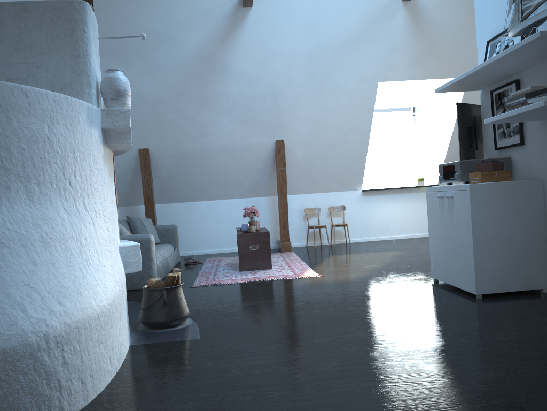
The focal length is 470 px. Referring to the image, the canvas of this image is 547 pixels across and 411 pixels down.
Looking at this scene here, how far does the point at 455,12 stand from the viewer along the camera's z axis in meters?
6.70

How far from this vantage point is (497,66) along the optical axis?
12.2ft

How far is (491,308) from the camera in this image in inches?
137

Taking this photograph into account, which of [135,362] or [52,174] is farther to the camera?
[135,362]

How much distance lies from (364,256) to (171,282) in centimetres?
374

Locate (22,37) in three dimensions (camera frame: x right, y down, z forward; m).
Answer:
(-1.63, -1.09, 3.07)

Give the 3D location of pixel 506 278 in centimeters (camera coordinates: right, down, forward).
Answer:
(186, 58, 380)

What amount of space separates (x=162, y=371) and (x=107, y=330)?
1.24 feet

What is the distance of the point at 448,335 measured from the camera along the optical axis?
9.60 ft

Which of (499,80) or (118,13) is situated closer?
(499,80)

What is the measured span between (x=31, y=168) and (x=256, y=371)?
1587 millimetres

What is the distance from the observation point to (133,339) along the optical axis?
3.34m

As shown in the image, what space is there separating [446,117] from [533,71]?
4.55 metres

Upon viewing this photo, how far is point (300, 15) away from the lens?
21.3 ft

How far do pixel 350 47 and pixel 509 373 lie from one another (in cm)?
555

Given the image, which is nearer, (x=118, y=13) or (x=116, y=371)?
(x=116, y=371)

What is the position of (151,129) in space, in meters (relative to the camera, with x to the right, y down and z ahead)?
(-1.91, -1.19, 7.43)

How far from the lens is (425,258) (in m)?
6.17

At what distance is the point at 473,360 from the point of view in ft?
8.14

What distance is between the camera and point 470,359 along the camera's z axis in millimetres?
2496

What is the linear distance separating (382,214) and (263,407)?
702 cm

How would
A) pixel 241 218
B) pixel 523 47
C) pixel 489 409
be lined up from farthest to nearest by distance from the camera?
pixel 241 218 → pixel 523 47 → pixel 489 409

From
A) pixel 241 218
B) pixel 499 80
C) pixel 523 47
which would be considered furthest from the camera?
pixel 241 218
